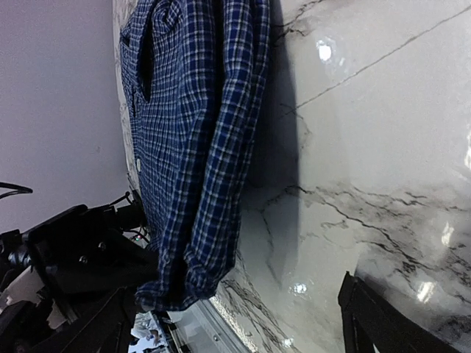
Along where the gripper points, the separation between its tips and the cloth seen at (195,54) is 5.5cm.
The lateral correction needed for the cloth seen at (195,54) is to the left.
